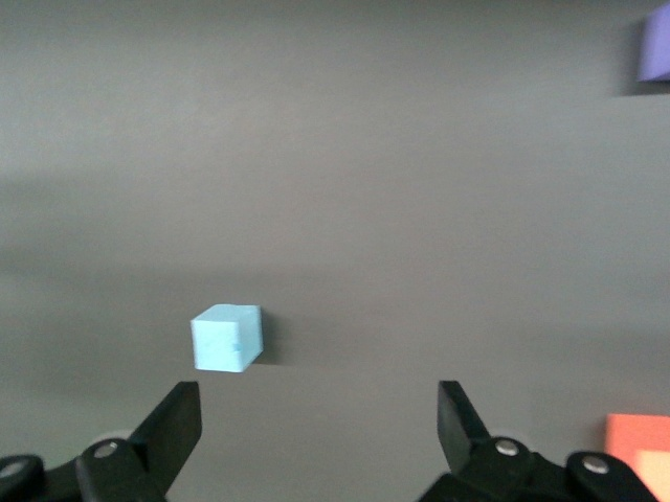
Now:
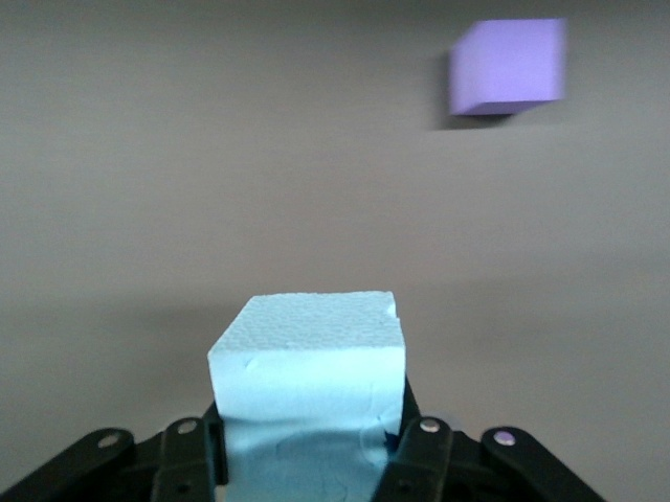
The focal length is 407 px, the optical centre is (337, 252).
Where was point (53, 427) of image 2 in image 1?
[267, 329]
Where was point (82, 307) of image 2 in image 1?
[296, 239]
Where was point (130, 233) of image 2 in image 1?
[338, 182]
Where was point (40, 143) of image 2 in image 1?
[279, 108]
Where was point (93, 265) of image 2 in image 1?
[308, 205]
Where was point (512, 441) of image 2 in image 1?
on the gripper
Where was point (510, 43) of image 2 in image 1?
out of view
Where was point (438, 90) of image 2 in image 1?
[629, 57]
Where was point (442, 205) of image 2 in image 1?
[618, 168]
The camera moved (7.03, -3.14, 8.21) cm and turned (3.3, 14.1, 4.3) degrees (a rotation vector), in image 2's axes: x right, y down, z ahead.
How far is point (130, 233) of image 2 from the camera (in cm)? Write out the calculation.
In image 1: (338, 182)
Lens distortion: small
Corrected for the turn = (338, 182) rotated by (-3.3, -14.1, -4.3) degrees = (232, 208)
Parallax in x = 232 - 130 = 102 px
Pixels from centre = 232 - 337 = -105 px
Depth = (focal length * move right - pixels from centre * move ahead) / parallax = (407 * 7.03 - (-105) * 8.21) / 102 = (2861.21 - (-862.05)) / 102 = 3723.26 / 102 = 36.5 cm
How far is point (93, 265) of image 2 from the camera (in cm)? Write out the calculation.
In image 1: (308, 205)
Lens distortion: small
Corrected for the turn = (308, 205) rotated by (-3.3, -14.1, -4.3) degrees = (201, 233)
Parallax in x = 201 - 93 = 108 px
Pixels from centre = 201 - 337 = -136 px
Depth = (focal length * move right - pixels from centre * move ahead) / parallax = (407 * 7.03 - (-136) * 8.21) / 108 = (2861.21 - (-1116.56)) / 108 = 3977.77 / 108 = 36.8 cm
